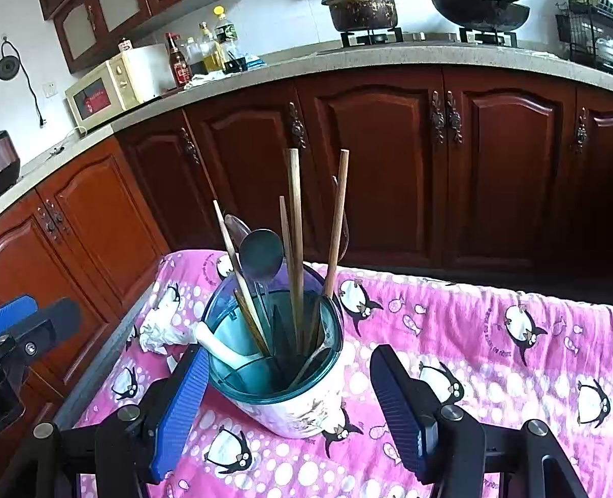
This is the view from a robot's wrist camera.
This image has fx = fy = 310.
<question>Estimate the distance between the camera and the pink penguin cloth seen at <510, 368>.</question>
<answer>Measured from the camera, the pink penguin cloth seen at <510, 368> is 25.8cm away.</answer>
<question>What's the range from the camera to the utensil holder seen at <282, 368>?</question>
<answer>The utensil holder seen at <282, 368> appears at a camera distance of 24.7cm.</answer>
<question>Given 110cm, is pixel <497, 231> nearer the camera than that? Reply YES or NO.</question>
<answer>YES</answer>
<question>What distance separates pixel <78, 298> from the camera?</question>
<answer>Along the camera's viewing axis, pixel <78, 298> is 92.6cm out.</answer>
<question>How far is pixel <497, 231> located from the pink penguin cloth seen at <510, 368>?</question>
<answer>The estimated distance from the pink penguin cloth seen at <510, 368> to pixel <497, 231> is 74.4cm.</answer>
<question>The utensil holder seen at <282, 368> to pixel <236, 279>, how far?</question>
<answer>Between the utensil holder seen at <282, 368> and pixel <236, 279>, the distance is 8.5cm.</answer>
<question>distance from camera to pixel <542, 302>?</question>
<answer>The photo places pixel <542, 302> at a depth of 26.3cm.</answer>
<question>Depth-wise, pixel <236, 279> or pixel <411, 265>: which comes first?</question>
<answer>Of pixel <236, 279> and pixel <411, 265>, the camera is closer to pixel <236, 279>.</answer>
